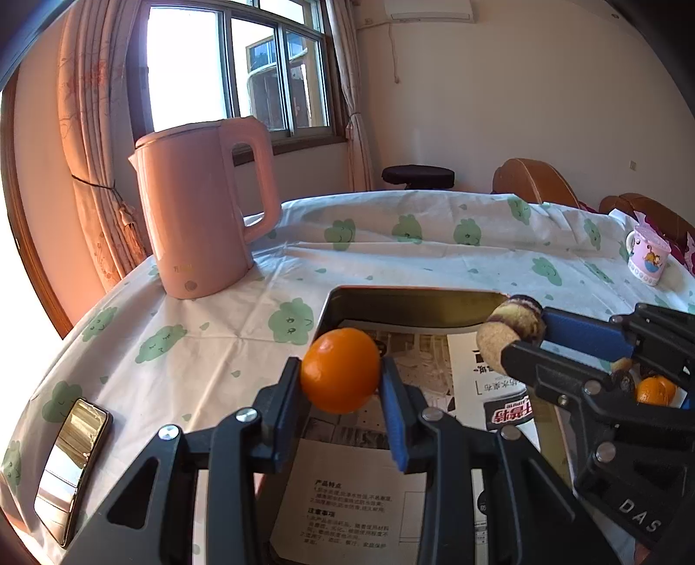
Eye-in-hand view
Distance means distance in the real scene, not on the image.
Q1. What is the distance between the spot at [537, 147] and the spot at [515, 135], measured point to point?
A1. 23 centimeters

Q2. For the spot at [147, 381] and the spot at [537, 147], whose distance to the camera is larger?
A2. the spot at [537, 147]

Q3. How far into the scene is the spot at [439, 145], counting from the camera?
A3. 199 centimeters

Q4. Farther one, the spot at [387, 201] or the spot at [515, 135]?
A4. the spot at [515, 135]

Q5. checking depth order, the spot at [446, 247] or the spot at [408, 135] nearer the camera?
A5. the spot at [446, 247]

